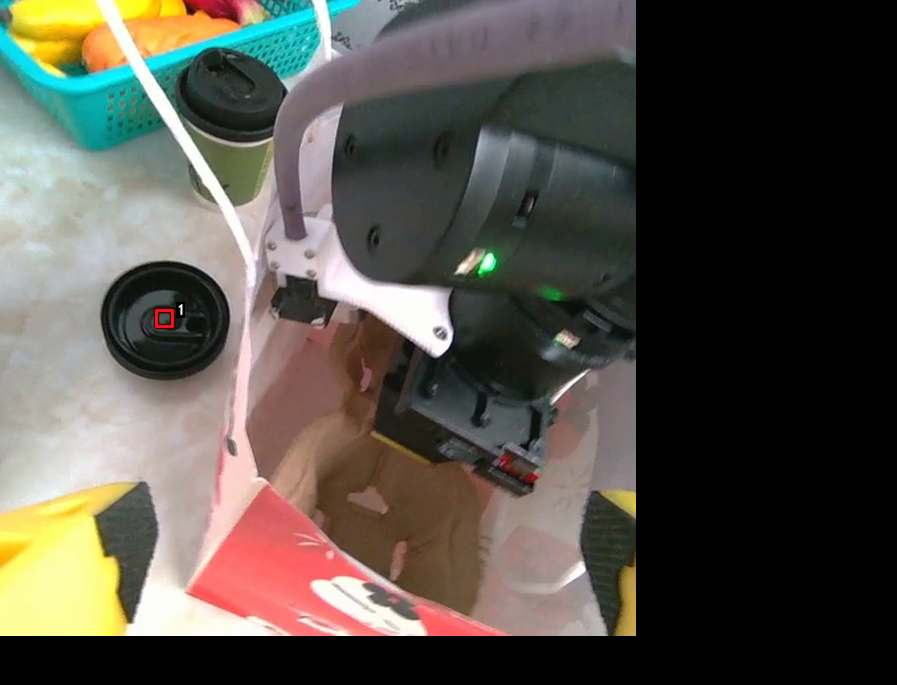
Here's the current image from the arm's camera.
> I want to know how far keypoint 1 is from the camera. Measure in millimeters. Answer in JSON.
{"answer_mm": 395}
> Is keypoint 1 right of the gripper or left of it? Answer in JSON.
{"answer": "left"}
